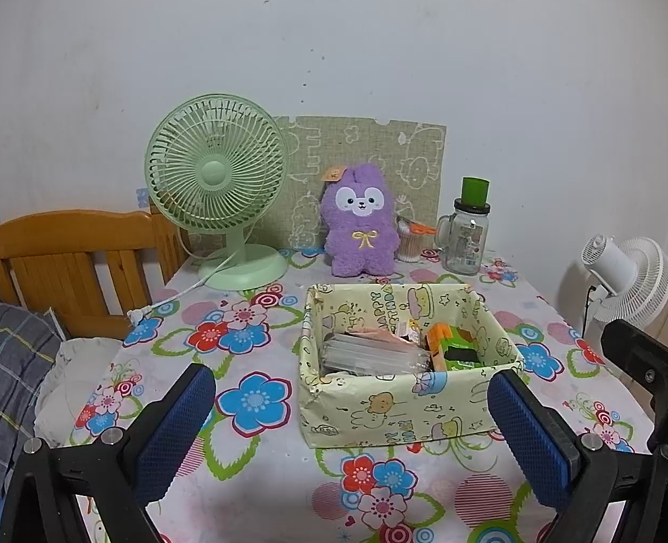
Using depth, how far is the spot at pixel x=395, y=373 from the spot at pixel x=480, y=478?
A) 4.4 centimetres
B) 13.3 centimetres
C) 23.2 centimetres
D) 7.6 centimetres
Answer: B) 13.3 centimetres
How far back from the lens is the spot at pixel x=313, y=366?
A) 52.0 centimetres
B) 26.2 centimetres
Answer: B) 26.2 centimetres
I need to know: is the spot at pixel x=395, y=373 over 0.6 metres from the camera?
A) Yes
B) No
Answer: B) No
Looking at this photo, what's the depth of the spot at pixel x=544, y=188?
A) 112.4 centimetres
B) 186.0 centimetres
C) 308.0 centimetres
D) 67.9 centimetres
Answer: D) 67.9 centimetres
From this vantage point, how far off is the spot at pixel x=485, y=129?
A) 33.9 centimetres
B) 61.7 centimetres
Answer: B) 61.7 centimetres
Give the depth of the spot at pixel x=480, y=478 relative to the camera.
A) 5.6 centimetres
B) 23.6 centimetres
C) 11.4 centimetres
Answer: B) 23.6 centimetres
